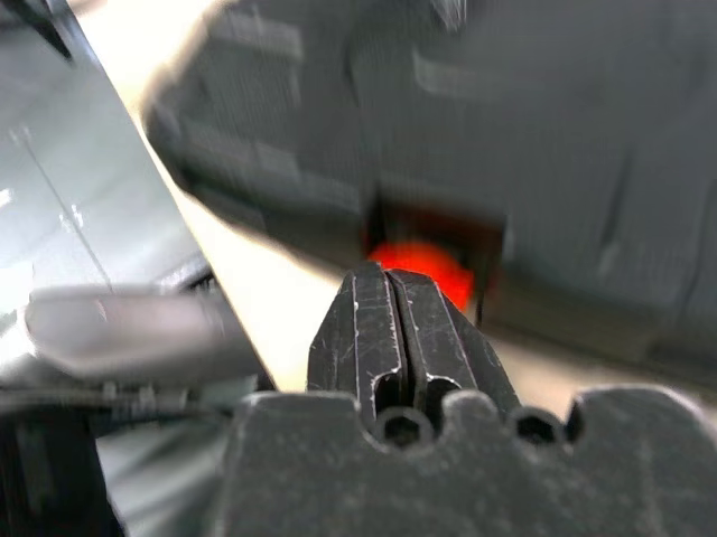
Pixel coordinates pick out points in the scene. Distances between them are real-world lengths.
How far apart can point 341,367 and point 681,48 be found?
0.465ft

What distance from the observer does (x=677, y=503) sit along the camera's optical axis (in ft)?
0.137

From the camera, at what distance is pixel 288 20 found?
162 millimetres

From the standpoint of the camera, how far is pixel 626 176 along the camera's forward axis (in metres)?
0.114

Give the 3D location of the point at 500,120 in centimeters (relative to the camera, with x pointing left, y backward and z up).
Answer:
(-4.2, -12.8, 4.3)

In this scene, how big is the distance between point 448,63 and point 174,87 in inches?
3.74

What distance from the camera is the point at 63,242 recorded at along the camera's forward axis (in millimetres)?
1166

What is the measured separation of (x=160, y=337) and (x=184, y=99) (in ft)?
0.954

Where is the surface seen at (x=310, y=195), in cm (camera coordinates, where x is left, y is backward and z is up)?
(1.3, -12.9, 2.1)

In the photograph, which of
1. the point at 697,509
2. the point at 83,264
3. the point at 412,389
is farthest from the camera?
the point at 83,264

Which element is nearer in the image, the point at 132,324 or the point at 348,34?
the point at 348,34

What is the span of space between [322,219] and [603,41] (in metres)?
0.102

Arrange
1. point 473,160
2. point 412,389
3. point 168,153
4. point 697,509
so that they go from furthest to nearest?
point 168,153, point 473,160, point 412,389, point 697,509

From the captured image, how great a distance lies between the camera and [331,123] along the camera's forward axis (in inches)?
5.44

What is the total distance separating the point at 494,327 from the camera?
14.9 centimetres

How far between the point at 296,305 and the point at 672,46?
15.1 centimetres

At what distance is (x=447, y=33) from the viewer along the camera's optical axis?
147 millimetres

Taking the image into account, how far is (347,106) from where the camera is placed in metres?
0.140

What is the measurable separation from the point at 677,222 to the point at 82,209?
136.7 centimetres

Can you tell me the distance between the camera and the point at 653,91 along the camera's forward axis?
125mm

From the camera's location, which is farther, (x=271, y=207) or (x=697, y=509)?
(x=271, y=207)

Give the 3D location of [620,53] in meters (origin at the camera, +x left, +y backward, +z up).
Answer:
(-0.079, -0.133, 0.065)
